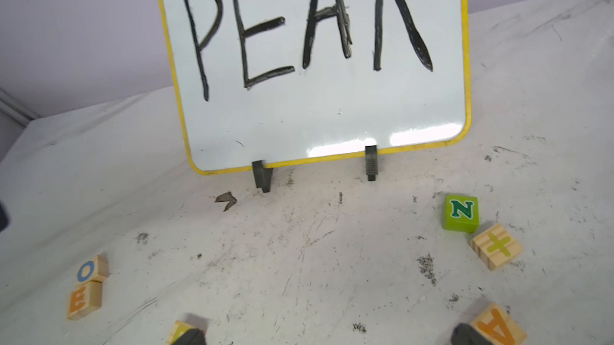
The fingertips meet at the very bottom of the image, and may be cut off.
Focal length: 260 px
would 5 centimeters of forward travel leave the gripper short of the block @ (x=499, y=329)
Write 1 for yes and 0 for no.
1
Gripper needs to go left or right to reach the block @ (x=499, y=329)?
That's right.
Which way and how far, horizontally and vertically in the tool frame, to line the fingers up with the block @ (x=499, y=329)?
Shift 13.7 centimeters to the right and 9.4 centimeters down.
